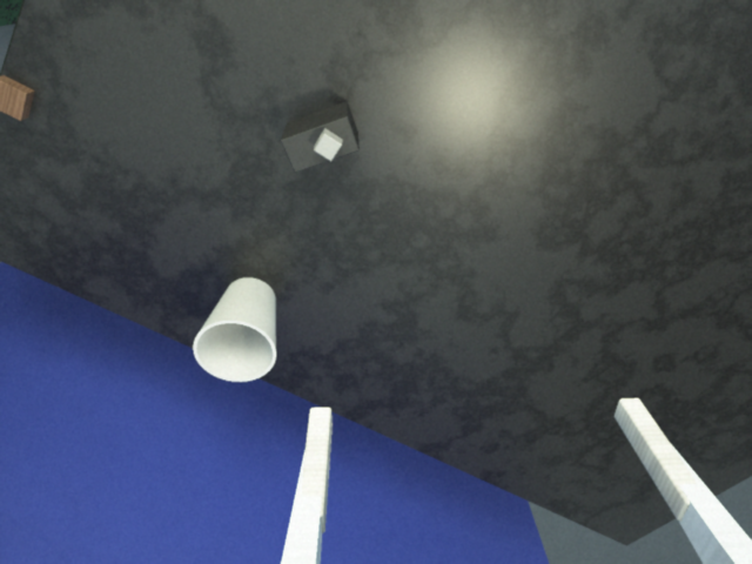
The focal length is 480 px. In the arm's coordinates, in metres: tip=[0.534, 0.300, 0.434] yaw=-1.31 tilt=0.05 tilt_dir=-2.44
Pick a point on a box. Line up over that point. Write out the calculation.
Box: pixel (310, 132)
Spot straight below the gripper: (386, 108)
Gap right in the picture ≈ -0.068 m
Gap up in the picture ≈ -0.004 m
Picture right, in the arm's axes = (cos(yaw), sin(yaw)) = (cos(-1.31), sin(-1.31)) = (0.258, -0.966)
Picture up, in the arm's axes = (-sin(yaw), cos(yaw)) = (0.966, 0.258)
Move = gap right * picture right + gap up * picture up = -0.068 * (0.258, -0.966) + (-0.004) * (0.966, 0.258) = (-0.021, 0.065) m
Target = tip + move = (0.534, 0.300) + (-0.021, 0.065) = (0.513, 0.365) m
Length of the move = sqrt((-0.021)^2 + 0.065^2) = 0.068 m
Already lined up (within 0.02 m)? 0.068 >= 0.02, so no
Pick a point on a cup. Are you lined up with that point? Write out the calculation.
Cup: pixel (236, 341)
Spot straight below the gripper: (386, 108)
Gap right in the picture ≈ -0.172 m
Gap up in the picture ≈ -0.238 m
Picture right, in the arm's axes = (cos(yaw), sin(yaw)) = (cos(-1.31), sin(-1.31)) = (0.258, -0.966)
Picture up, in the arm's axes = (-sin(yaw), cos(yaw)) = (0.966, 0.258)
Move = gap right * picture right + gap up * picture up = -0.172 * (0.258, -0.966) + (-0.238) * (0.966, 0.258) = (-0.274, 0.105) m
Target = tip + move = (0.534, 0.300) + (-0.274, 0.105) = (0.260, 0.405) m
Length of the move = sqrt((-0.274)^2 + 0.105^2) = 0.293 m
Lined up (within 0.02 m)? 0.293 >= 0.02, so no
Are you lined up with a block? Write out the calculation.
Block: pixel (328, 145)
Spot straight below the gripper: (386, 108)
Gap right in the picture ≈ -0.053 m
Gap up in the picture ≈ -0.010 m
Picture right, in the arm's axes = (cos(yaw), sin(yaw)) = (cos(-1.31), sin(-1.31)) = (0.258, -0.966)
Picture up, in the arm's axes = (-sin(yaw), cos(yaw)) = (0.966, 0.258)
Move = gap right * picture right + gap up * picture up = -0.053 * (0.258, -0.966) + (-0.010) * (0.966, 0.258) = (-0.023, 0.049) m
Target = tip + move = (0.534, 0.300) + (-0.023, 0.049) = (0.511, 0.349) m
Length of the move = sqrt((-0.023)^2 + 0.049^2) = 0.054 m
Lined up (within 0.02 m)? 0.054 >= 0.02, so no
